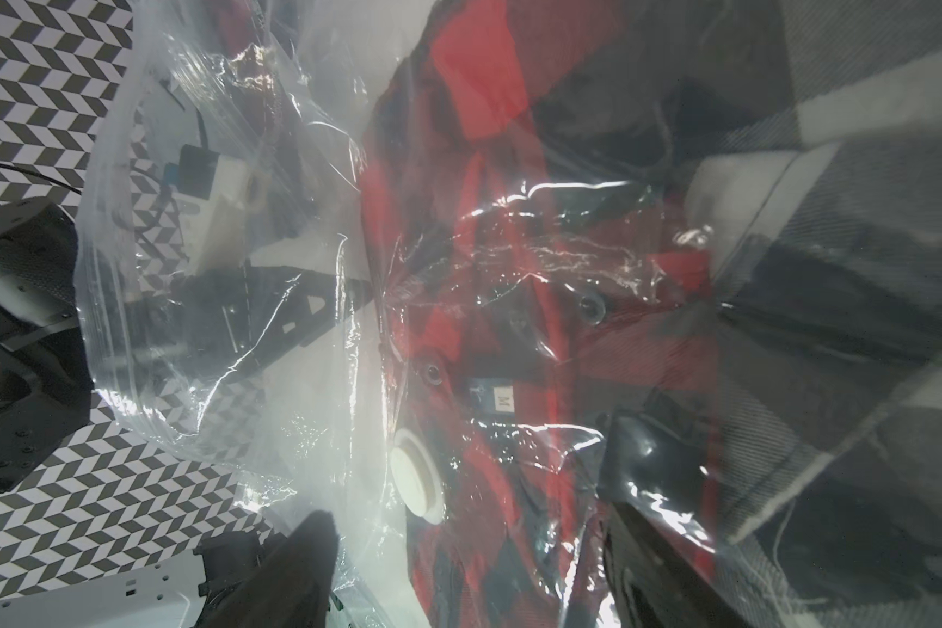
required lateral move for the red-and-black checked shirt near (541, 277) = right
